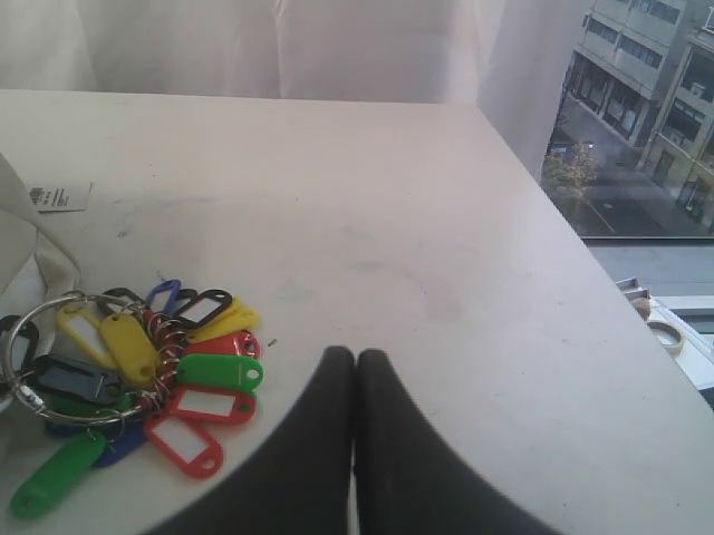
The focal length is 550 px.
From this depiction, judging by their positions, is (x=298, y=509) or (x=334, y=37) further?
(x=334, y=37)

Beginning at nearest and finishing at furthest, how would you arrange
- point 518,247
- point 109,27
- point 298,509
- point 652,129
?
point 298,509
point 518,247
point 109,27
point 652,129

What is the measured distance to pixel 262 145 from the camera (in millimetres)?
599

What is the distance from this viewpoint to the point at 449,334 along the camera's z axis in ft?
1.193

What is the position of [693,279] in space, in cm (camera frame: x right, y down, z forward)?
(90.0, 9.8, 148.3)

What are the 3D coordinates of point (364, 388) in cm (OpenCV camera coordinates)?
(0.1, 2.6, 9.7)

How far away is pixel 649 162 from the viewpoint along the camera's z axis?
1899 millimetres

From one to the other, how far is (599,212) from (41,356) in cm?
177.4

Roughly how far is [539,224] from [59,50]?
0.622 meters

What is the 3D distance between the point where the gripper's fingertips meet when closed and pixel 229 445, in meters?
0.194

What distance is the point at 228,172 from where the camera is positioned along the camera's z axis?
542 millimetres

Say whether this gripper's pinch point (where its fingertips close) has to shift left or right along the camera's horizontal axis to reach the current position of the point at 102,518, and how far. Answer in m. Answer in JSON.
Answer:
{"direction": "left", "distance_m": 0.115}

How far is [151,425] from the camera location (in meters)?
0.288

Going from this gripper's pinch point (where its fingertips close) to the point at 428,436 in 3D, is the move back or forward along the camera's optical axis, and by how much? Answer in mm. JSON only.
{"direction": "back", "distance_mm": 37}

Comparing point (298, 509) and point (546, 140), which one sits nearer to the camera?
point (298, 509)

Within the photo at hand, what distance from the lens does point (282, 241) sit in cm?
44.9

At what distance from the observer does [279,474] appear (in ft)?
0.233

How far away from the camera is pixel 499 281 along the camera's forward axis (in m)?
0.414

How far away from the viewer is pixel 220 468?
27.6cm

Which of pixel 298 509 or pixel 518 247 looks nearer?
pixel 298 509

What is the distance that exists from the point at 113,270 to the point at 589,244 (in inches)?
58.47

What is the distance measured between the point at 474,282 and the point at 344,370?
32.2 cm

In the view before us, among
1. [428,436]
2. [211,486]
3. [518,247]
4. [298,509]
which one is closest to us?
[298,509]

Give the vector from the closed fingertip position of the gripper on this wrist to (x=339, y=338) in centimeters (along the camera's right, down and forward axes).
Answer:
(-1.0, 3.1, 23.9)

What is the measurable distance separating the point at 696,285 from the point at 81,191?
1500 millimetres

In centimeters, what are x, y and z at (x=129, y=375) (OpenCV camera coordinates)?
(-12.5, 7.3, 30.6)

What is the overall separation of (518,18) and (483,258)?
16.69 inches
